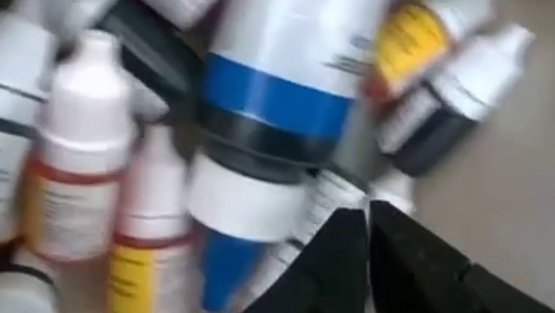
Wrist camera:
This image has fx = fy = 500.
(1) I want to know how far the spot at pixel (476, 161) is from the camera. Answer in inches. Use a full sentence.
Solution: The spot at pixel (476, 161) lies at roughly 6.5 inches from the camera.
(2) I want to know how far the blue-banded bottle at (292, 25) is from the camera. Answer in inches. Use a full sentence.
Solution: By my estimate, the blue-banded bottle at (292, 25) is 3.7 inches from the camera.
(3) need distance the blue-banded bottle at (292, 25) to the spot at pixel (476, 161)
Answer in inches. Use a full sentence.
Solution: In the real scene, the blue-banded bottle at (292, 25) and the spot at pixel (476, 161) are separated by 4.0 inches, point to point.
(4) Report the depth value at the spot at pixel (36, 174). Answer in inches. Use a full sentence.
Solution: Relative to the camera, the spot at pixel (36, 174) sits at a depth of 4.0 inches.
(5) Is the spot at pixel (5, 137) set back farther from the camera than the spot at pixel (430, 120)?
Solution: No.
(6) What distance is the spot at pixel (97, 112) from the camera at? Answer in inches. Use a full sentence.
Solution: By my estimate, the spot at pixel (97, 112) is 3.8 inches from the camera.
